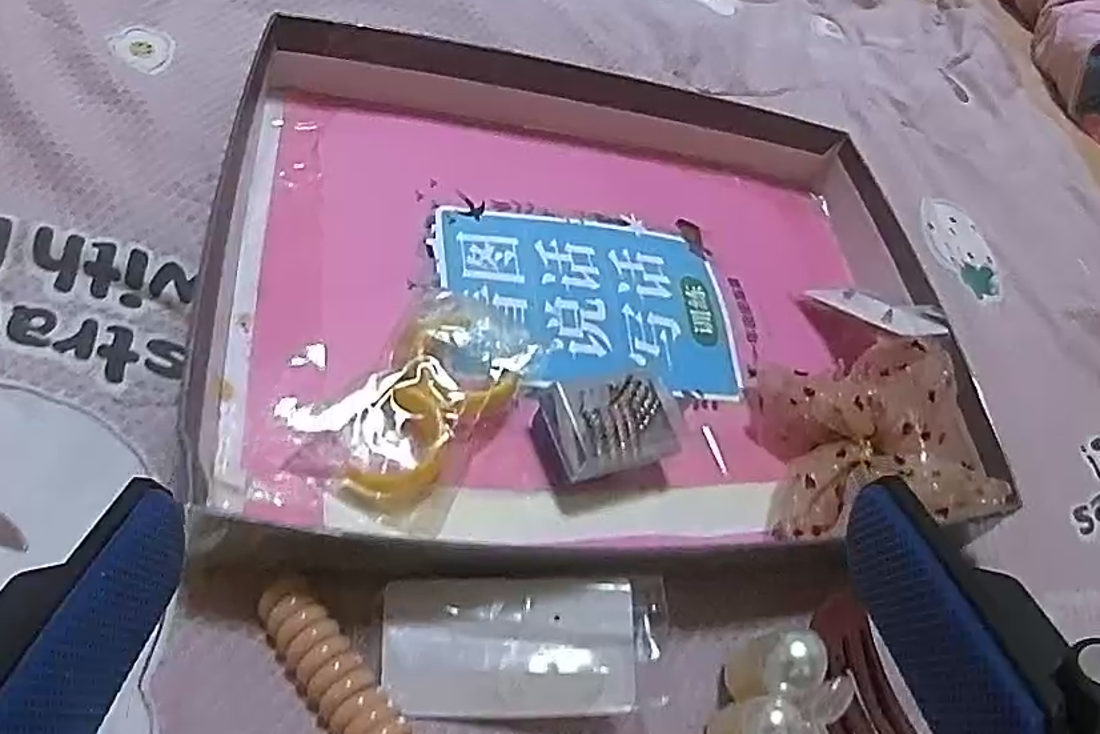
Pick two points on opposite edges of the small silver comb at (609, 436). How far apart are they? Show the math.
Actual size ≈ 3.5 cm
Endpoints: (594, 378), (621, 477)
Apparent size = √((621 - 594)² + (477 - 378)²) = 103 px
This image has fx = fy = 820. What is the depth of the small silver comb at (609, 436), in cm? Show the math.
Distance = focal length × actual size / apparent size = 820 × 3.5 / 103 = 27.9 cm
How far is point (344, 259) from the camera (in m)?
0.305
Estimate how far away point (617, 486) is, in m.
0.275
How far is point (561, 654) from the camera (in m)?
0.211
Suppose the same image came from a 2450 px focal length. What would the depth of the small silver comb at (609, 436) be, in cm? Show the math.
Distance = focal length × actual size / apparent size = 2450 × 3.5 / 103 = 83.3 cm
